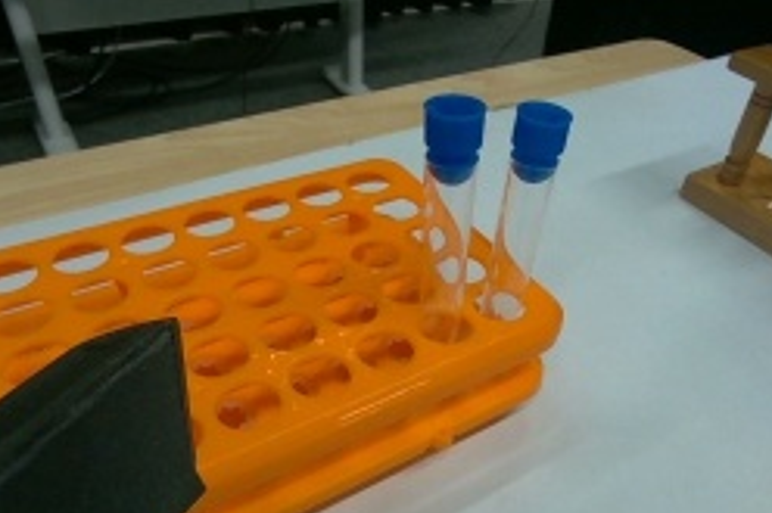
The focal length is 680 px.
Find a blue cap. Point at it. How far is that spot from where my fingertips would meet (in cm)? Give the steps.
Where the fingertips would meet: at (512, 366), depth ≈ 11.4 cm
Blue cap: at (452, 110), depth ≈ 17.3 cm
Forward = object depth - fingertip depth = 17.3 - 11.4 = 5.9 cm
Right of the fingertips ≈ -1.0 cm
Down from the fingertips ≈ -6.2 cm
Distance = √(forward² + right² + down²) = √(5.9² + (-1.0)² + (-6.2)²) = 8.6 cm
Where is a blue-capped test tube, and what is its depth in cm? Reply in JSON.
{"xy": [543, 119], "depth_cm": 18.9}
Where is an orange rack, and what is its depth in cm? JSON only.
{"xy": [281, 265], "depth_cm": 23.7}
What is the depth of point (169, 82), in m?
1.828
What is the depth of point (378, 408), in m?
0.199
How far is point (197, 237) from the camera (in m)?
0.243
